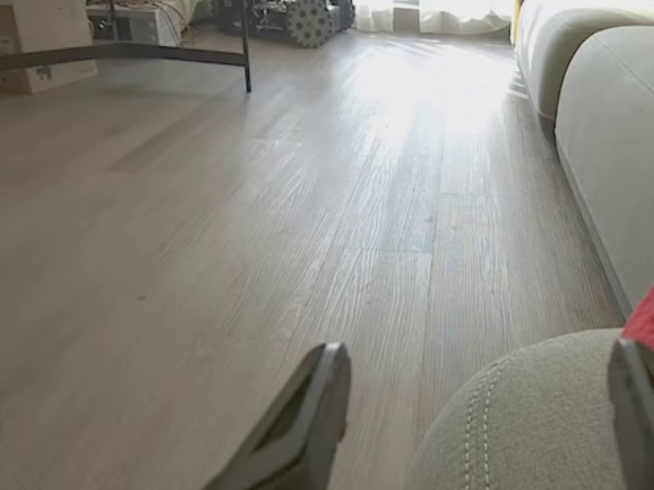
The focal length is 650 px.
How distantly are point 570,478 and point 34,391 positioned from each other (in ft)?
2.62

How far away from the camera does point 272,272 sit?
115.0 cm

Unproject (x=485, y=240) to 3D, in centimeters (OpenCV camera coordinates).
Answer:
(30.0, -0.8, 122.5)

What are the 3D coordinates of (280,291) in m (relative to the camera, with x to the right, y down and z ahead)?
(-0.070, 0.076, 1.088)

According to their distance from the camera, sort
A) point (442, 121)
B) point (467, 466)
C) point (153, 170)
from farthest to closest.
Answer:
point (442, 121)
point (153, 170)
point (467, 466)

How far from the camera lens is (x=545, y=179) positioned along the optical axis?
1.52 m

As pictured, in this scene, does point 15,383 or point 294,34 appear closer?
point 15,383

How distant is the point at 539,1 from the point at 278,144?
1.04 metres

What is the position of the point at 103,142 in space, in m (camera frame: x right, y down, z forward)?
(-0.547, -0.255, 1.818)

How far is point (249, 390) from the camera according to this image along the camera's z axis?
858mm

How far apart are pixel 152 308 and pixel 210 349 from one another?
15.7 centimetres

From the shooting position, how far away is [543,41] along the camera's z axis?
1707mm

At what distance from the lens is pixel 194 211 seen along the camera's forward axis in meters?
1.39

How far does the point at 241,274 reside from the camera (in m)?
1.15

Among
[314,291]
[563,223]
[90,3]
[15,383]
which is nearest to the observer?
[15,383]

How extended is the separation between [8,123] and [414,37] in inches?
86.47

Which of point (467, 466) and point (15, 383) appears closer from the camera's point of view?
point (467, 466)

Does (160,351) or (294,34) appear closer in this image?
(160,351)

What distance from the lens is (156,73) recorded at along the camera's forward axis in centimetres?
259.3

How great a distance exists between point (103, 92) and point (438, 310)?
5.470 ft

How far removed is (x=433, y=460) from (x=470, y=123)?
178.4 centimetres

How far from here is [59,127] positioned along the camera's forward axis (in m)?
1.96

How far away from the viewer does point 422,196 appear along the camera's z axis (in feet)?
4.69
